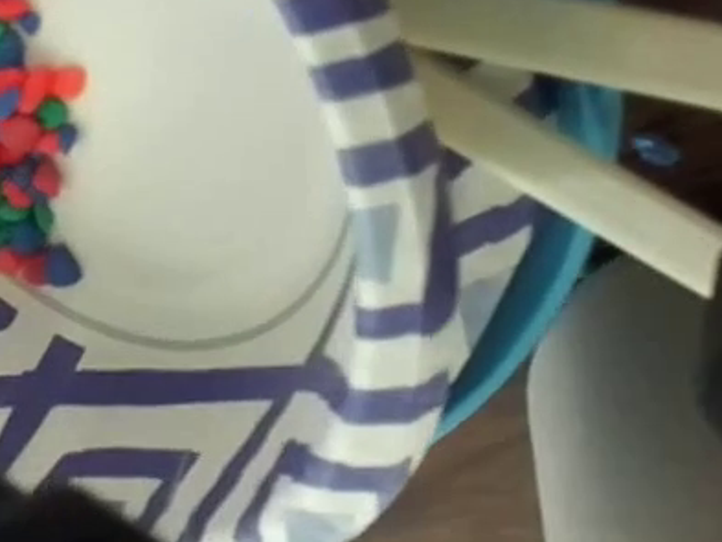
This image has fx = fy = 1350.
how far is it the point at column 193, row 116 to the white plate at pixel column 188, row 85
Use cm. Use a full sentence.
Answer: The straight-line distance between the point at column 193, row 116 and the white plate at pixel column 188, row 85 is 0.5 cm.
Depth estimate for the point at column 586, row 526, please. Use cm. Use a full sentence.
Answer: Seen from the camera, the point at column 586, row 526 lies at a depth of 24.6 cm.
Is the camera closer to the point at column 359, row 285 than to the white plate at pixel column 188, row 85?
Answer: Yes.
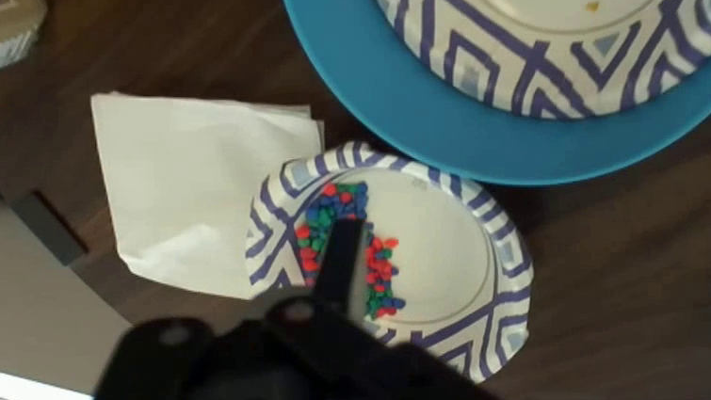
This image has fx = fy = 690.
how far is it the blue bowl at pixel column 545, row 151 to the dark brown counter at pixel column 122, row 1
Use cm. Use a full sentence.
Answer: The straight-line distance between the blue bowl at pixel column 545, row 151 and the dark brown counter at pixel column 122, row 1 is 22.8 cm.
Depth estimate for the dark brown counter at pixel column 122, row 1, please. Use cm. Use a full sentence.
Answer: Seen from the camera, the dark brown counter at pixel column 122, row 1 lies at a depth of 35.7 cm.
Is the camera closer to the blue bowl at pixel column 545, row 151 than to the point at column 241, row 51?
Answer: Yes.
